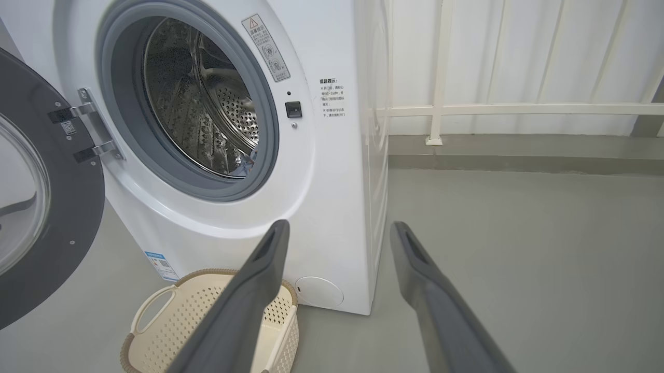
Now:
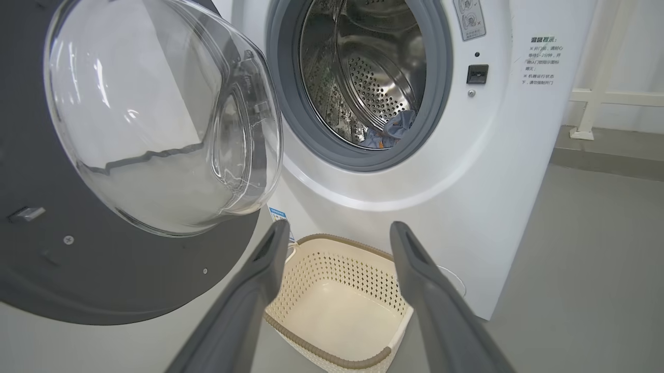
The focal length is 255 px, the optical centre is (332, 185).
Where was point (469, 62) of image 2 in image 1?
[285, 100]
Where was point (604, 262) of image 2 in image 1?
[453, 243]
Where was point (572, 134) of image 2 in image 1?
[427, 142]
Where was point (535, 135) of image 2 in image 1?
[344, 156]
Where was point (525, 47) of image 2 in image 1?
[317, 87]
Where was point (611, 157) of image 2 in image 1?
[456, 156]
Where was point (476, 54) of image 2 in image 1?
[288, 93]
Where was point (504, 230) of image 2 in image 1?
[349, 236]
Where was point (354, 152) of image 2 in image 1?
[220, 182]
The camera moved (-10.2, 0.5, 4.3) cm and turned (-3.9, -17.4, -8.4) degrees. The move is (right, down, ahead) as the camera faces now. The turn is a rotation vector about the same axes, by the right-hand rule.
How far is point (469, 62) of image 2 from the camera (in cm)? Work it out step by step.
In image 1: (285, 100)
Lens distortion: small
Corrected for the turn = (285, 100) rotated by (3.9, 17.4, 8.4) degrees = (377, 80)
Parallax in x = 377 - 469 = -92 px
Pixels from centre = 377 - 332 = 45 px
Depth = (focal length * move right - pixels from centre * move ahead) / parallax = (255 * (-10.2) - 45 * 4.3) / (-92) = (-2601 - 193.5) / (-92) = -2794.5 / (-92) = 30.4 cm
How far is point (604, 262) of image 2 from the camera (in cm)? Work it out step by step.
In image 1: (453, 243)
Lens distortion: too large to triangulate
Depth by eye ≈ 53.9 cm
